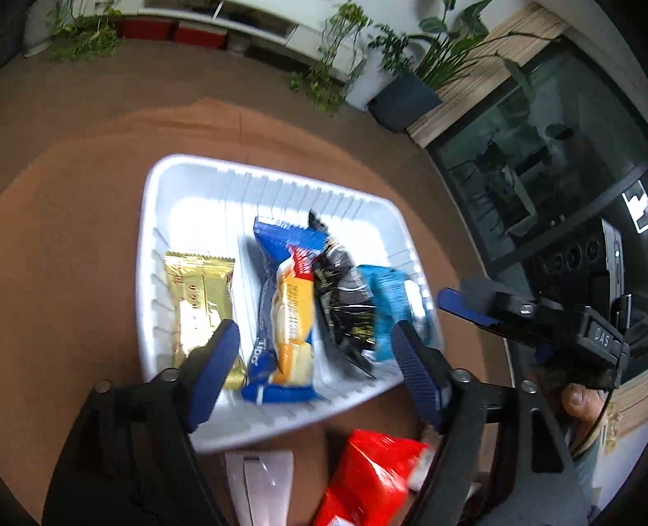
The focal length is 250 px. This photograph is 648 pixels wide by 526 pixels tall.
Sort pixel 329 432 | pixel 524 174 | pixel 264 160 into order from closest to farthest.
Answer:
pixel 329 432
pixel 264 160
pixel 524 174

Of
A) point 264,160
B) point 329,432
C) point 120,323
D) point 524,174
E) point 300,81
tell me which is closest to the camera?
point 120,323

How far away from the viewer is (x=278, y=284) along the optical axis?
173mm

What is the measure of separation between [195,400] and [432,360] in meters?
0.083

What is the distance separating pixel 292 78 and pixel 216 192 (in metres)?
1.736

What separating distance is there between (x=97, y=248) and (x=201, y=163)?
0.373 feet

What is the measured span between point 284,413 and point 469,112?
3.193 metres

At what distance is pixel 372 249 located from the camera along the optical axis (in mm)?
321

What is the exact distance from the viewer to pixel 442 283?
411 millimetres

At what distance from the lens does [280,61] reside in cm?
150.8

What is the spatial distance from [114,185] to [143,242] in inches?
3.91

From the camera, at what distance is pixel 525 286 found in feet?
6.639

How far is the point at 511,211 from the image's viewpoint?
2.164 metres

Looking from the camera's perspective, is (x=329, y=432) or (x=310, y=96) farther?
(x=310, y=96)

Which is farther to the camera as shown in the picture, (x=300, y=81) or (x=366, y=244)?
(x=300, y=81)

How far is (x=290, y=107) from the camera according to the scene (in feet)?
4.248

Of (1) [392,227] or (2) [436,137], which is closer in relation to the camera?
(1) [392,227]

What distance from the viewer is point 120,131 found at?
180mm

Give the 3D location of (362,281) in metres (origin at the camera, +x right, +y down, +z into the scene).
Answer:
(0.033, 0.016, 0.218)

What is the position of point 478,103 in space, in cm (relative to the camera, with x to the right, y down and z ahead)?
(176.3, -177.4, 204.6)

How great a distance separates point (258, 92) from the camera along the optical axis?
1179 millimetres

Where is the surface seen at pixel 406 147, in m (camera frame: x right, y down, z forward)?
(0.791, -1.096, 2.156)

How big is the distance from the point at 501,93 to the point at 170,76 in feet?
10.051
